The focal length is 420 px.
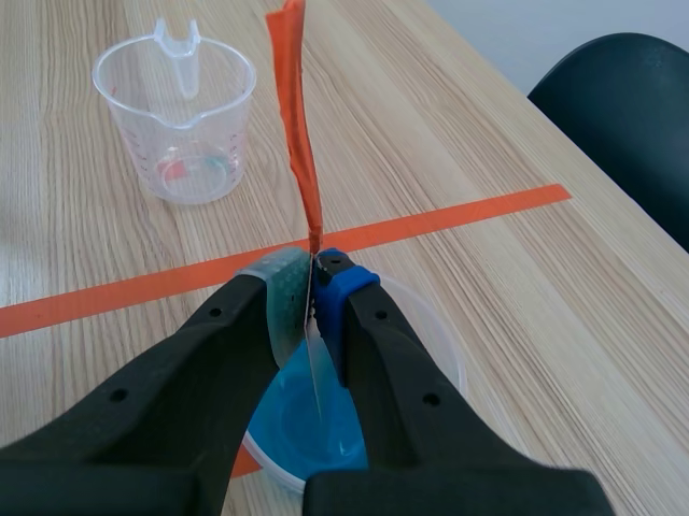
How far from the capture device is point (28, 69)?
1.199 feet

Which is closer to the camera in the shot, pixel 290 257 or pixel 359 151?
pixel 290 257

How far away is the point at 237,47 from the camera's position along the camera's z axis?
17.29 inches

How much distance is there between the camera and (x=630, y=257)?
34.8 cm

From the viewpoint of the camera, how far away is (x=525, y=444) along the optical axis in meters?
0.241

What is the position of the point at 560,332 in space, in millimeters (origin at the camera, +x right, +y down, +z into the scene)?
(146, 54, 292)

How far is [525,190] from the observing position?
0.376 m

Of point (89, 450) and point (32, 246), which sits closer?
point (89, 450)

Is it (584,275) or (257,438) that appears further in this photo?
(584,275)

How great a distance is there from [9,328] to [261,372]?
8.47 inches

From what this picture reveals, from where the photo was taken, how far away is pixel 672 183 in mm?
436

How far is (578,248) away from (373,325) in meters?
0.317

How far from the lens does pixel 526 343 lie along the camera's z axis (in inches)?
11.10

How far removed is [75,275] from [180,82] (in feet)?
0.490

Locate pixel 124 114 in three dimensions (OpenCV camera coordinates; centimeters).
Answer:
(-12.6, -7.9, 23.1)

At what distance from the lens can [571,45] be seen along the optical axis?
0.823 m

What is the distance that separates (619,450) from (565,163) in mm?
269
